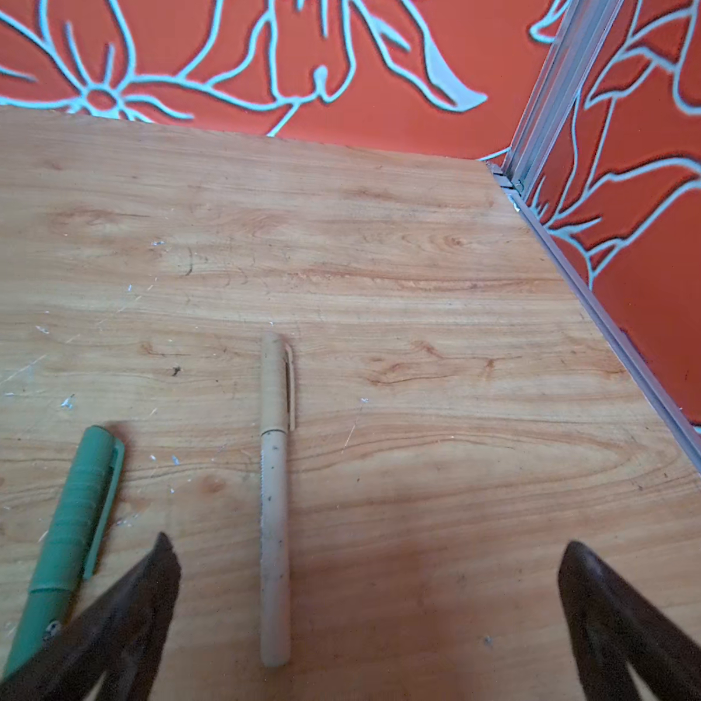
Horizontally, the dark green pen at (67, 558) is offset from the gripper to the left.
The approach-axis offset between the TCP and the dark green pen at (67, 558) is 1 inch.
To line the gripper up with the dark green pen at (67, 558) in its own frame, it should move 4.1 inches left and 1.5 inches down.
